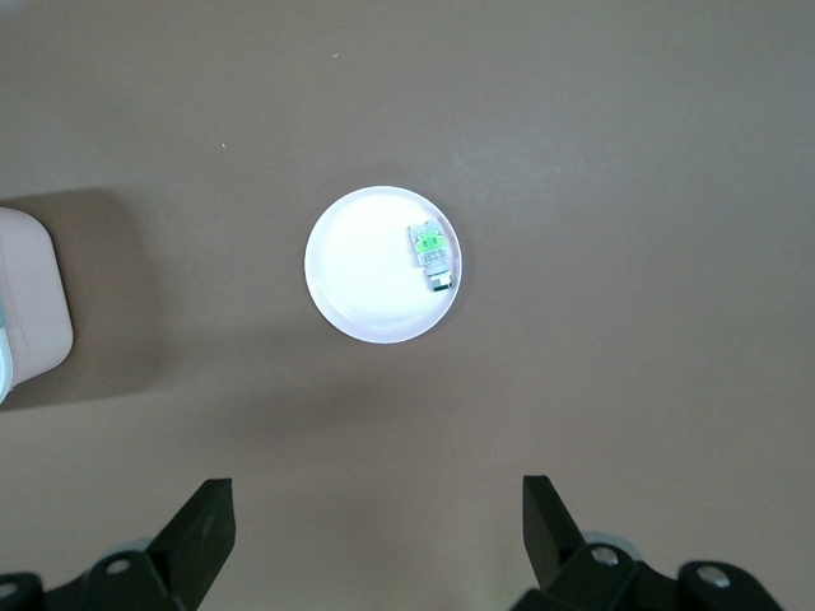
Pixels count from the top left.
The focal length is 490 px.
Q: How wide must the gripper open to fit around the white plate at <366, 279>? Give it in inches.
A: 7.2 inches
Q: What's the range from the camera to the white plate at <366, 279>? Give it in inches.
A: 23.4 inches
